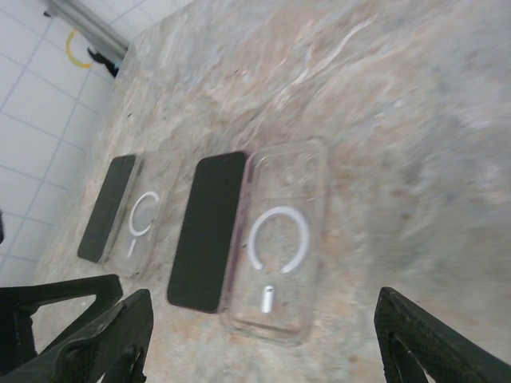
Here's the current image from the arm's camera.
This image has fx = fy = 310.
If I crop the image to keep only what lies right of the gripper, will the phone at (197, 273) still be in the crop? no
If the gripper pushed the phone sideways away from itself, which way would the phone slide, left or right, from the camera's view? left
